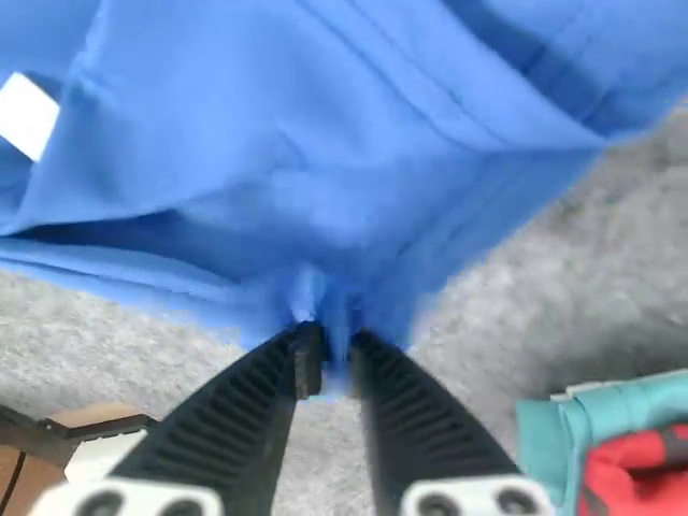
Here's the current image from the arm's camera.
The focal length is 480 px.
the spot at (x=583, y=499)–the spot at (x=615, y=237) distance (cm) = 8
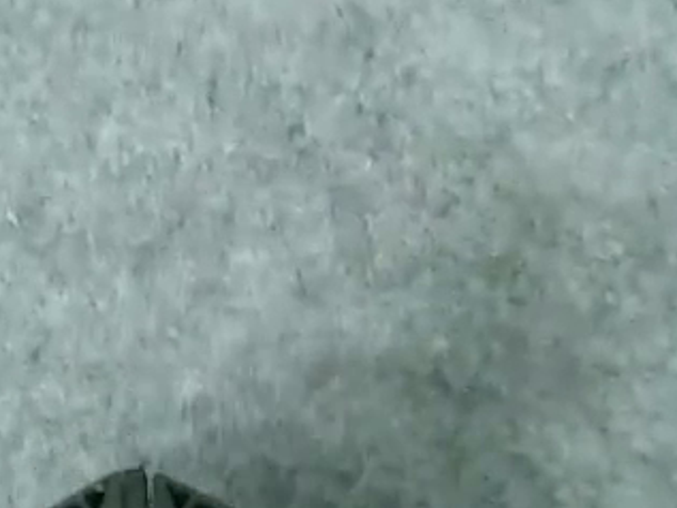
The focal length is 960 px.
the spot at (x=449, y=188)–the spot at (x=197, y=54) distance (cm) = 6
